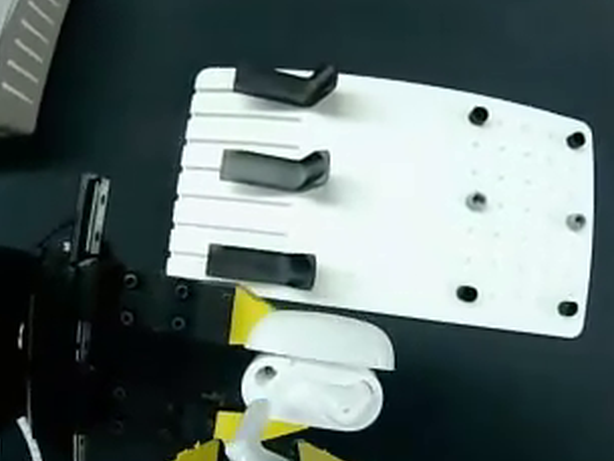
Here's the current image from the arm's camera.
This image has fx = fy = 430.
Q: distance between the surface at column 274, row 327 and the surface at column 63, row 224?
About 25.1 centimeters.
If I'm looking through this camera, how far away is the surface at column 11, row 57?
It's roughly 25.8 centimeters from the lens.
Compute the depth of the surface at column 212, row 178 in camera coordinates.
It's 28.5 centimeters away.
